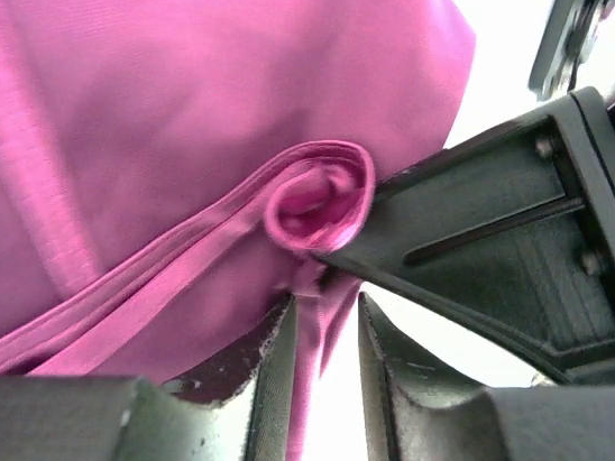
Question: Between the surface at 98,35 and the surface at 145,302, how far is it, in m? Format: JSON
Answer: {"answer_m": 0.062}

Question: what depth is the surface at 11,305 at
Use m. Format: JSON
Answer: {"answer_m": 0.092}

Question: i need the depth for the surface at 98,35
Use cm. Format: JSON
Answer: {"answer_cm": 8.9}

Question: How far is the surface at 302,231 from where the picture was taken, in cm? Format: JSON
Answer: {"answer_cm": 13.7}

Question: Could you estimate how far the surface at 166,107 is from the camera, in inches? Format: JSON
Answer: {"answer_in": 4.0}

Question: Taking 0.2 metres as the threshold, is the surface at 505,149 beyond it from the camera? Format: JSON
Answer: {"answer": false}

